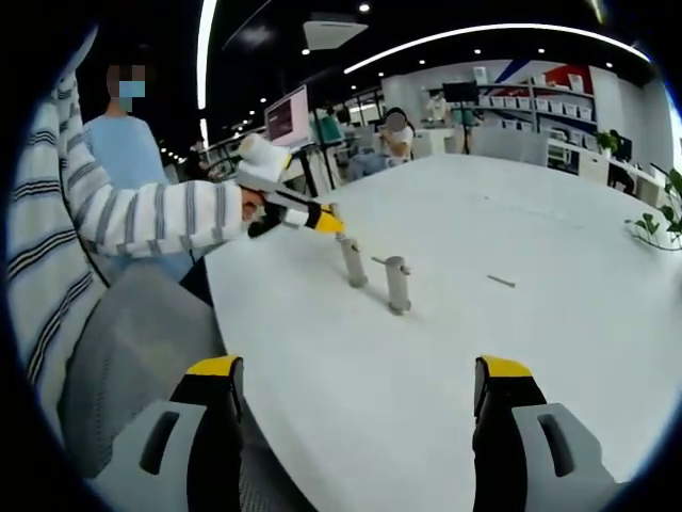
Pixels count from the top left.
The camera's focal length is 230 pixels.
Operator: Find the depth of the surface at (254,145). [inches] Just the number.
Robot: 9.6
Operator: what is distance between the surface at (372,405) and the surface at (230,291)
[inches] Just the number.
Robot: 12.1
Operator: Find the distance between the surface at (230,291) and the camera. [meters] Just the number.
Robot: 0.353
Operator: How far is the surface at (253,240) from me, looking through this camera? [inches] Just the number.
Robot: 20.8
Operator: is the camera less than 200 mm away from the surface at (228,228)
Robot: no
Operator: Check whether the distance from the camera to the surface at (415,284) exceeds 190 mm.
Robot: yes
